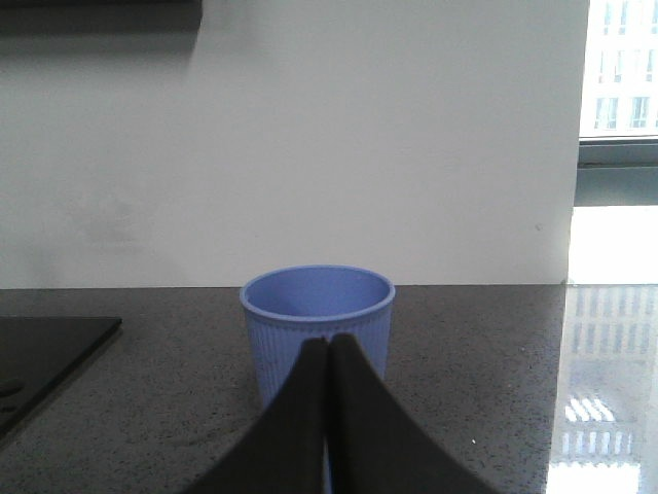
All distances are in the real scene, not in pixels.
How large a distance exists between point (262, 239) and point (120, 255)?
0.168 metres

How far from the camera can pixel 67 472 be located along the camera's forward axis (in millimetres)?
294

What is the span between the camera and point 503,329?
466 millimetres

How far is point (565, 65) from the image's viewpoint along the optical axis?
0.513 m

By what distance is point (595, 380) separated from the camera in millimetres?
379

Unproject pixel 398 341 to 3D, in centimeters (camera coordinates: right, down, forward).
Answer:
(5.8, 9.3, 44.9)

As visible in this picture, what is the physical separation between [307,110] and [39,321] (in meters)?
0.341

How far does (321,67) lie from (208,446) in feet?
1.261

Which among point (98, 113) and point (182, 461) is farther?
point (98, 113)

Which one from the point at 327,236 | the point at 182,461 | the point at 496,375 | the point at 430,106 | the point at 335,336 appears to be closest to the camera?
the point at 335,336

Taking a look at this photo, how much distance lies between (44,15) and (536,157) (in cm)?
54.0

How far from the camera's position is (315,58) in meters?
0.533

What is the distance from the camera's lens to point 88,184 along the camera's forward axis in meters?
0.572

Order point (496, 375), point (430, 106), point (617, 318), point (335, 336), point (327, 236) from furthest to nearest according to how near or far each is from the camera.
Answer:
point (327, 236)
point (430, 106)
point (617, 318)
point (496, 375)
point (335, 336)

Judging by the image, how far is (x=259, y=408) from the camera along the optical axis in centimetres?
35.3

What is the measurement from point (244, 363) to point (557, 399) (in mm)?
239

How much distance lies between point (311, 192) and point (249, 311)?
0.326m

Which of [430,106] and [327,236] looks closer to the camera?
[430,106]

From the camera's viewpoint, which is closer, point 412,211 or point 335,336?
point 335,336

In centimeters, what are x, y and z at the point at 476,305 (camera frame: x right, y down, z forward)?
(14.8, 7.1, 52.0)

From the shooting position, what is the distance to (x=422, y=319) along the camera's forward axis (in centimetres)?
49.1

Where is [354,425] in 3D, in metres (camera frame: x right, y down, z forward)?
(0.003, 0.027, 0.073)

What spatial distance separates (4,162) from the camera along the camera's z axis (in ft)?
1.870
